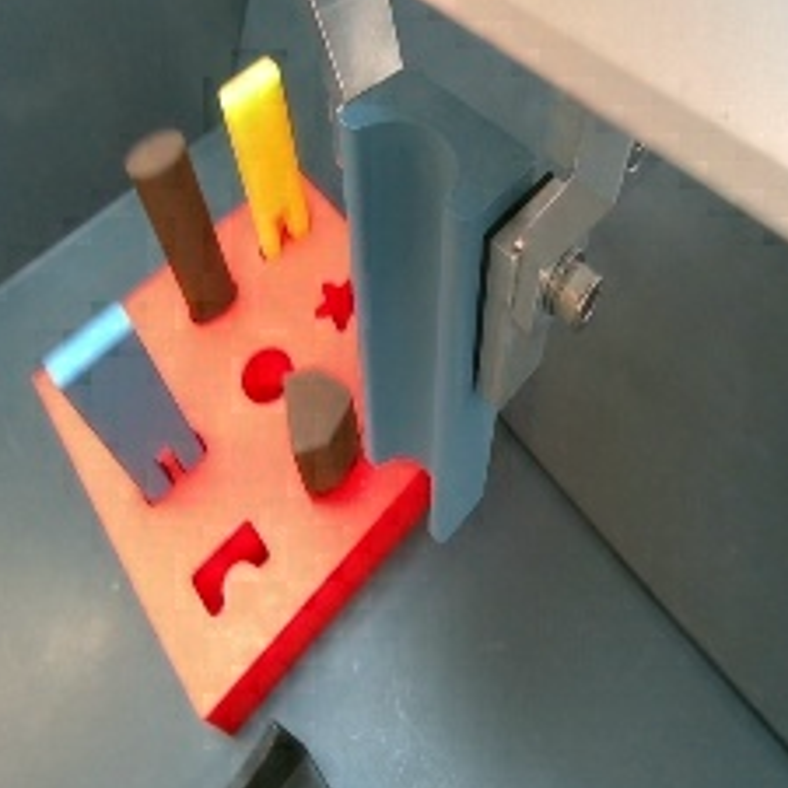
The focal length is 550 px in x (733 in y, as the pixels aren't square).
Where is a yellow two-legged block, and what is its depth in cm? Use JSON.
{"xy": [253, 106], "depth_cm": 34.0}
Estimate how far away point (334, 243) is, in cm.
41.8
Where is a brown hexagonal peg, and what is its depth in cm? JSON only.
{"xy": [323, 422], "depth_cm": 29.8}
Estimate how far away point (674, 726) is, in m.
0.32
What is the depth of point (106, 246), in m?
0.49
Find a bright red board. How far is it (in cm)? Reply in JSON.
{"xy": [320, 551], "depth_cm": 32.1}
